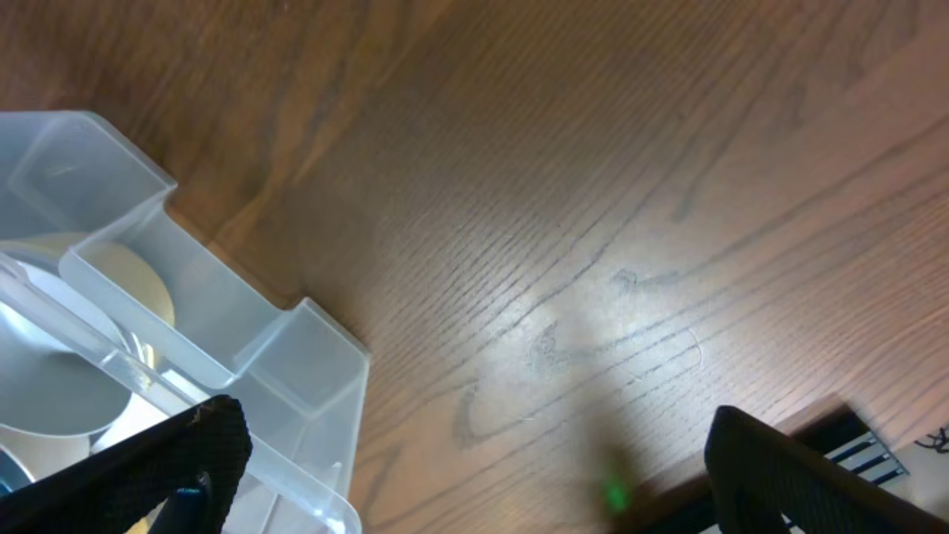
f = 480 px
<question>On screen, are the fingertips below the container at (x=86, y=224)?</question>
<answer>Yes</answer>
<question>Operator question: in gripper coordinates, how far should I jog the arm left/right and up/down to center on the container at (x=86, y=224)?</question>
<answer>Left by 24.2 centimetres, down by 3.0 centimetres</answer>
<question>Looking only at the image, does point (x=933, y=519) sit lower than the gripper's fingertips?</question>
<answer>Yes</answer>
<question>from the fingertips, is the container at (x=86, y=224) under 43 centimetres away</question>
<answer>Yes</answer>
